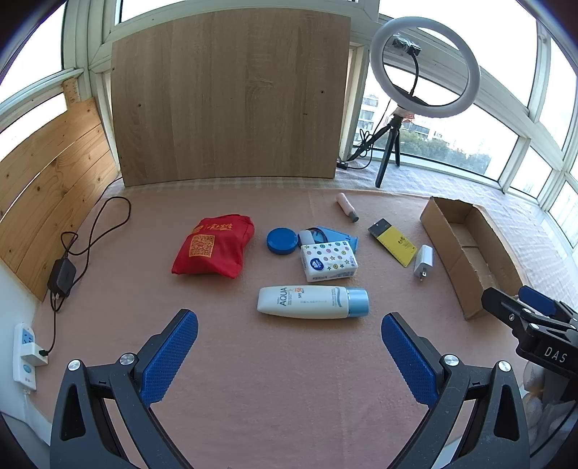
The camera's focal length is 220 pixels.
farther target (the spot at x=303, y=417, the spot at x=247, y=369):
spot at x=247, y=369
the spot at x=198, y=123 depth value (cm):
40.4
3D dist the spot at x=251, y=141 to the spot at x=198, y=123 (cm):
13.0
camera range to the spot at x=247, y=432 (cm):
17.9
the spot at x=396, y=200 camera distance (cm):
48.3
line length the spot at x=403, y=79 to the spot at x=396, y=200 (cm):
31.6
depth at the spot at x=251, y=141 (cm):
44.7
